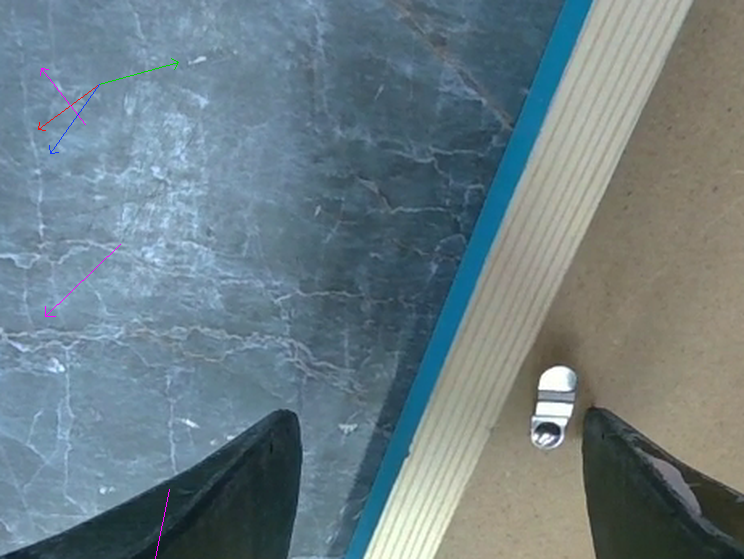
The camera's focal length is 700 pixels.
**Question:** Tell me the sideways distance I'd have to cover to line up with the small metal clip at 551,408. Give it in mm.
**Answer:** Right 24 mm

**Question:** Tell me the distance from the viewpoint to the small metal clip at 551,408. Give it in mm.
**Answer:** 151 mm

